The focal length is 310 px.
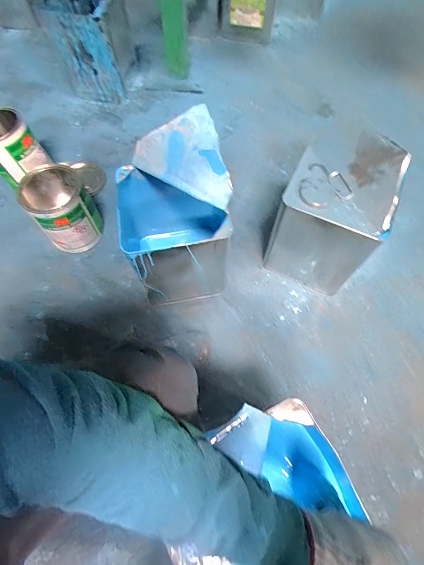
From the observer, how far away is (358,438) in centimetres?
75.2

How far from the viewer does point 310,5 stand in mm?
1430

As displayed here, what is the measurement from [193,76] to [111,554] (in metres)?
1.47

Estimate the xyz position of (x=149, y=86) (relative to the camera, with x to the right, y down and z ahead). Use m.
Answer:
(-0.253, -0.796, 1.261)

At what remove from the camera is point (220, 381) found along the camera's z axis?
2.727 ft

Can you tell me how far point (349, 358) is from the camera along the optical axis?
0.82 meters

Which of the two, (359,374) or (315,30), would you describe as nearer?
(359,374)

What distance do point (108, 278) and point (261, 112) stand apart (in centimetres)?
89.4

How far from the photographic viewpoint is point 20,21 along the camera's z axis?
105.1 cm

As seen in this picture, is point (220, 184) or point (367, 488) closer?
point (220, 184)

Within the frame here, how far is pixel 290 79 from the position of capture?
1.29 m

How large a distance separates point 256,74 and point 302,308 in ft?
3.24

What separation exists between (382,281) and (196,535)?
87.3 cm

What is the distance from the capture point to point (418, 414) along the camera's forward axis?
784 millimetres

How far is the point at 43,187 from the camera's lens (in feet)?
2.85

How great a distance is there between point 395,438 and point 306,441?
0.42 metres

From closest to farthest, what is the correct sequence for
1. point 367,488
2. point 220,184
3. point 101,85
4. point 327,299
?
1. point 220,184
2. point 367,488
3. point 327,299
4. point 101,85

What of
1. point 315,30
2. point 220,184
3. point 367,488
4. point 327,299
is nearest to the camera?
point 220,184

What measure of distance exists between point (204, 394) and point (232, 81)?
1.17 m

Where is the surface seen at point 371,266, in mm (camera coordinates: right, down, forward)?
(477, -48, 926)

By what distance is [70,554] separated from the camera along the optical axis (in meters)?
0.67

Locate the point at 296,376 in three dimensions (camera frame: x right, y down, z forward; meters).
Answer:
(0.220, 0.246, 0.813)
